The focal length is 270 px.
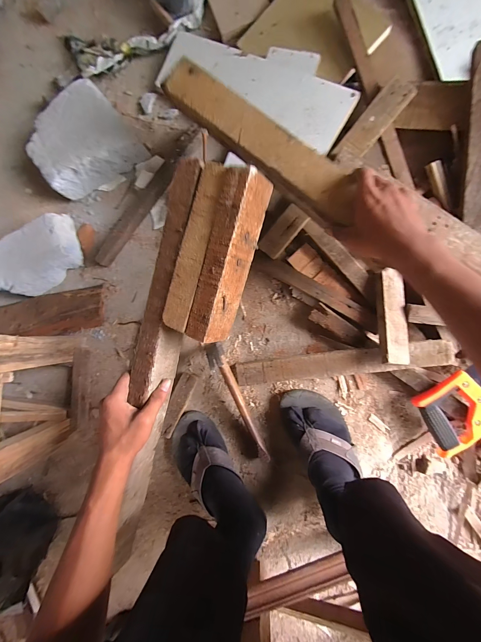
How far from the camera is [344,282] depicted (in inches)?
20.83

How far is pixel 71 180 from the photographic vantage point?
1.872 ft

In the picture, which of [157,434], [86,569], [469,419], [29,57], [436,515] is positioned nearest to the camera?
[86,569]

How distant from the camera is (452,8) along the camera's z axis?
0.494 m

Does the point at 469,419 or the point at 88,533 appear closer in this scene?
the point at 88,533

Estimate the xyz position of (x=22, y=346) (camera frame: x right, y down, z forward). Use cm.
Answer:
(-36.3, 4.3, 44.7)

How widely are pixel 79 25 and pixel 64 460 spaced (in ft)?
3.308

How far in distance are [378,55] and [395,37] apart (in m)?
0.052

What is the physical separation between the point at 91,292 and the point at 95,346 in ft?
0.396

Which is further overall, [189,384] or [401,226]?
[189,384]

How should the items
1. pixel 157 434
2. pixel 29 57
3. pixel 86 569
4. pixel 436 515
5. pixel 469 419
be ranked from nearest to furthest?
1. pixel 86 569
2. pixel 157 434
3. pixel 469 419
4. pixel 436 515
5. pixel 29 57

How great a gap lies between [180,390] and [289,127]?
0.547m

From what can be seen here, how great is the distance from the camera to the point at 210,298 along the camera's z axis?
0.326m

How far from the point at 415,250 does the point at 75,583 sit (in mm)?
521

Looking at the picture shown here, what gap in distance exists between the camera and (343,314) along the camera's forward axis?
50.8 cm

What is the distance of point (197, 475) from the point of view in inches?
20.01

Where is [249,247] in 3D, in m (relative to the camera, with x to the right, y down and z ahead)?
(0.012, -0.094, 0.344)

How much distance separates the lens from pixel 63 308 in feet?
1.888

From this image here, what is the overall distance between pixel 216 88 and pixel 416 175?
399 mm

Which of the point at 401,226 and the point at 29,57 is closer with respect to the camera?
the point at 401,226

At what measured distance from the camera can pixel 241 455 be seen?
55.4cm

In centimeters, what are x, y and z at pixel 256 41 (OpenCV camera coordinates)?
(3.3, -57.4, 55.1)

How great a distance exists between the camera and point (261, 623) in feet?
1.515
